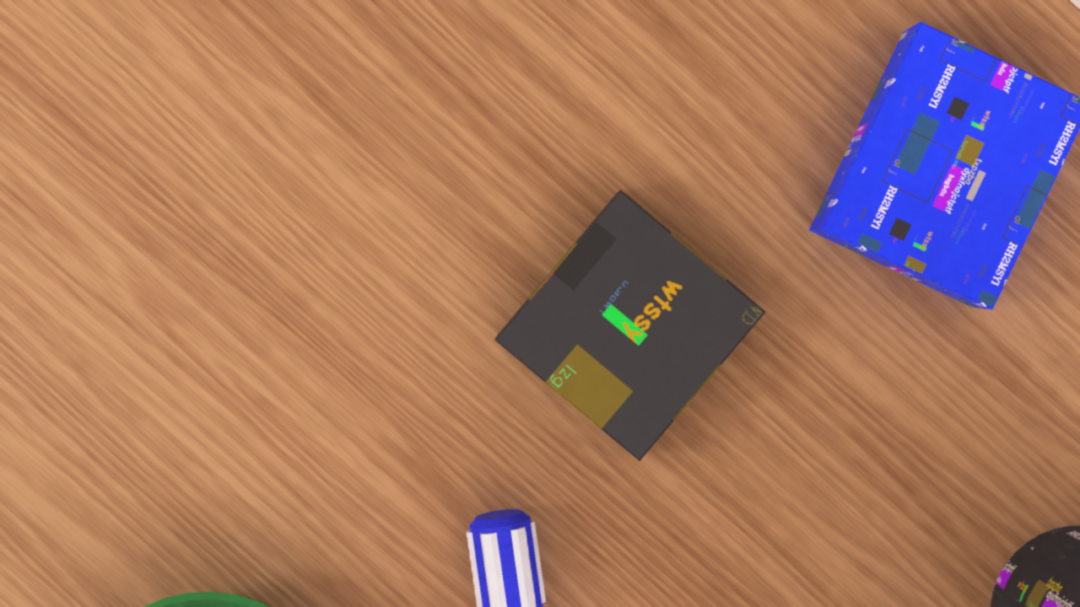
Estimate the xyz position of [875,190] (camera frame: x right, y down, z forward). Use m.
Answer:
(0.134, -0.045, 0.556)

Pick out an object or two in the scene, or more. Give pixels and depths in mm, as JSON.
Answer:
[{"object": "box", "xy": [629, 325], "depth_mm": 560}]

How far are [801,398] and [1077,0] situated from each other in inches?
32.09

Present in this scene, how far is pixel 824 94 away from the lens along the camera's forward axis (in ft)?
1.912

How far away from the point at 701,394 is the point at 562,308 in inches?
2.93

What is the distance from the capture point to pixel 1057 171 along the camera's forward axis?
1.823 feet

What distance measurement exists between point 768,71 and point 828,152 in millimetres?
42

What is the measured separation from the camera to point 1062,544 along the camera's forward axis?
0.562m

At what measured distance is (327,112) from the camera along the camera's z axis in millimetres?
583

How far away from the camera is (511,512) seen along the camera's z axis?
574 millimetres

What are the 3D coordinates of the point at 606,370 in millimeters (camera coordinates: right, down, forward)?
(27, 27, 560)

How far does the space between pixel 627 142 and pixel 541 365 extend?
10.2cm

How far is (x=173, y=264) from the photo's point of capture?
0.585 meters

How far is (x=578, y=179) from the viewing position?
58.4 centimetres

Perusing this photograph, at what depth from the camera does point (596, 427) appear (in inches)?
23.13
